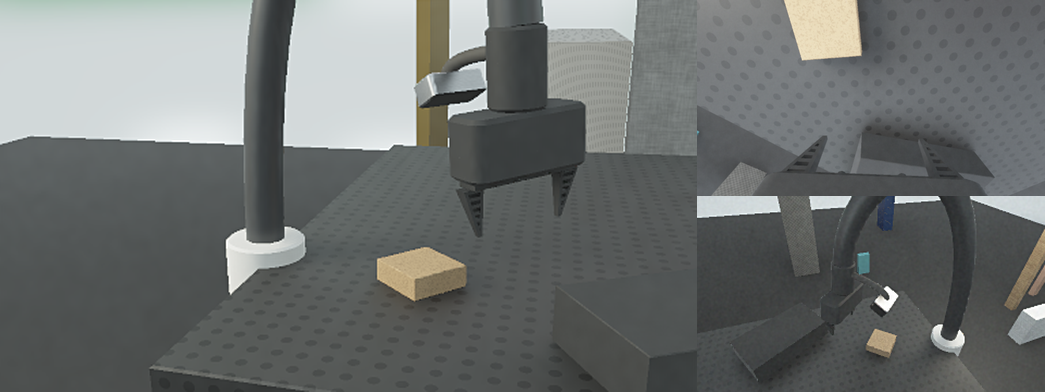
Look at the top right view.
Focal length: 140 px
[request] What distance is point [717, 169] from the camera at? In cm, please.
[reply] approx. 159.9 centimeters
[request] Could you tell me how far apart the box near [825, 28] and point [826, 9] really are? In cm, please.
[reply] approx. 1.5 centimeters
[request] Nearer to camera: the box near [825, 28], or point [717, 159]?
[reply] the box near [825, 28]
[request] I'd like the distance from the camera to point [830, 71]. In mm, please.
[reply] approx. 186 millimeters
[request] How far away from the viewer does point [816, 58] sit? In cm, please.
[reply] approx. 15.5 centimeters
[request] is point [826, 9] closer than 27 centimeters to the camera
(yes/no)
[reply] yes
